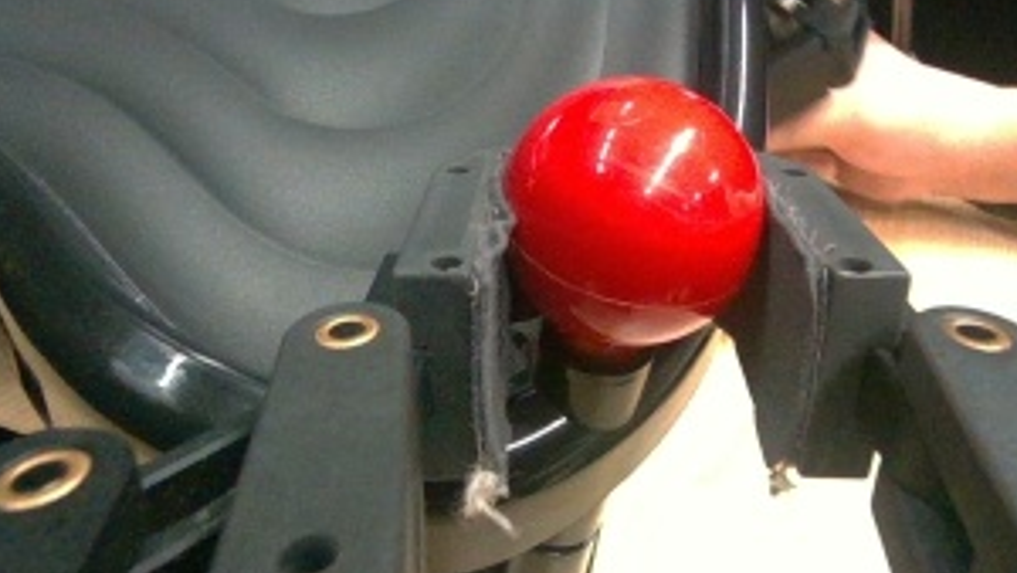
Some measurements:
1. If I'm looking through this camera, how far away is the red ball seen at (635, 205) in metres?
0.083 m
2. Teleop here, how wide is the red ball seen at (635, 205) so I can set the jaws in metres?
0.032 m
